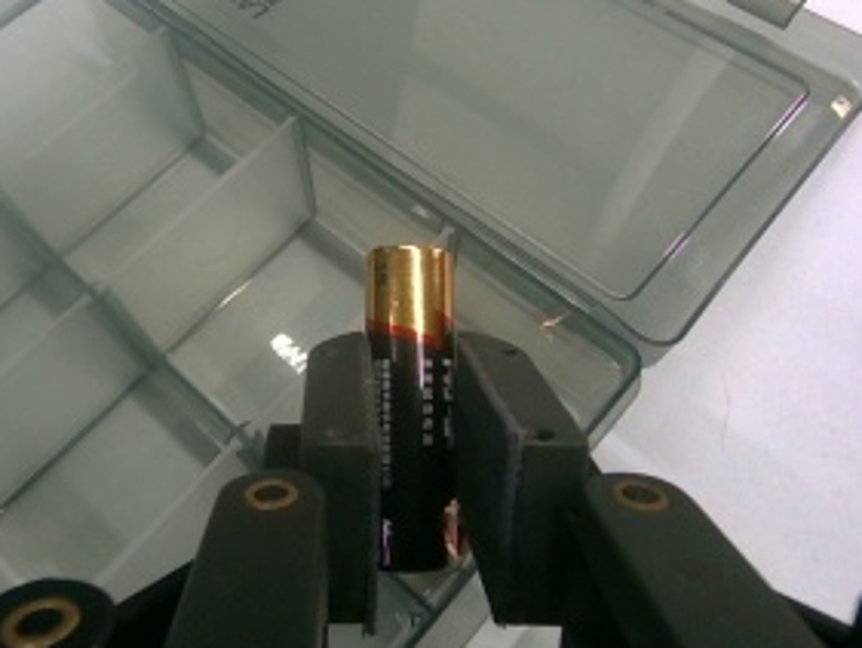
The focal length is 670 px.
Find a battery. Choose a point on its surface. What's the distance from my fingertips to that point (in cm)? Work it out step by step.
Where the fingertips would meet: at (401, 400), depth ~ 11.2 cm
Battery: at (409, 409), depth ~ 9.3 cm
Forward = object depth - fingertip depth = 9.3 - 11.2 = -1.9 cm
Right of the fingertips ~ 0.0 cm
Down from the fingertips ~ 0.0 cm
Distance = sqrt(forward**2 + right**2 + down**2) = sqrt((-1.9)**2 + 0.0**2 + 0.0**2) = 1.9 cm
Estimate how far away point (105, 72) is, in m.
0.172
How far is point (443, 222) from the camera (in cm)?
15.0
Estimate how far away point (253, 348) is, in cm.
18.2
